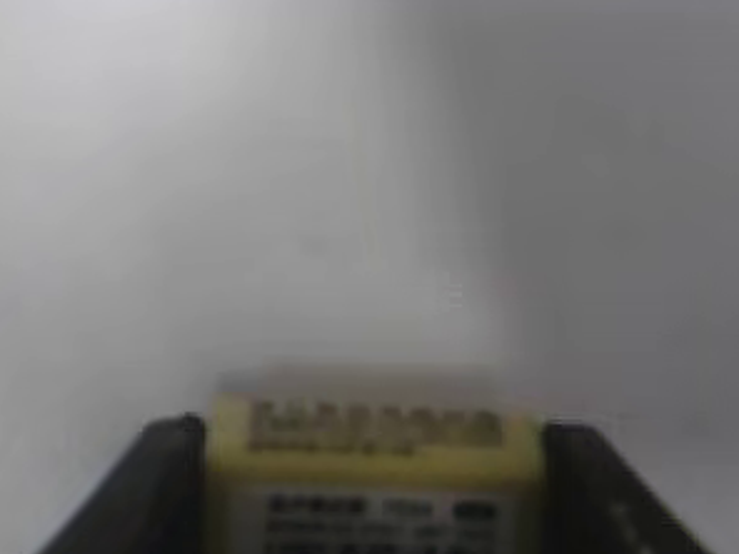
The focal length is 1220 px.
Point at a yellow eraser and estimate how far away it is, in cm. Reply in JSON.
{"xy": [375, 540], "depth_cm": 10.9}
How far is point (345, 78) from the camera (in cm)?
12.7
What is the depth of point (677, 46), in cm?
12.5
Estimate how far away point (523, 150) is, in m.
0.13
